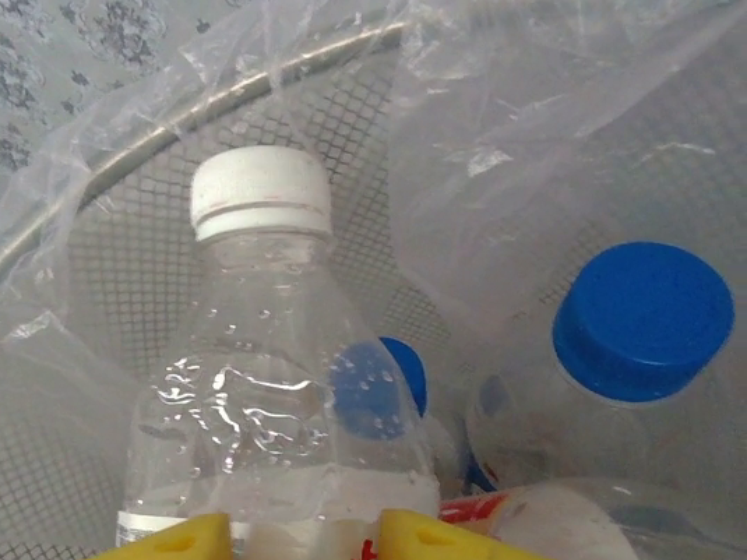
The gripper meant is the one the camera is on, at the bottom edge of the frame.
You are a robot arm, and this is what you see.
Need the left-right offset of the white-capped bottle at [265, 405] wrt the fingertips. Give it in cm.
left by 0.7 centimetres

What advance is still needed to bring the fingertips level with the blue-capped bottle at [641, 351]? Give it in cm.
about 6.1 centimetres

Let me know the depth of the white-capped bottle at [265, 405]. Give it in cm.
about 9.5 centimetres

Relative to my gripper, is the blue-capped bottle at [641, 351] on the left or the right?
right

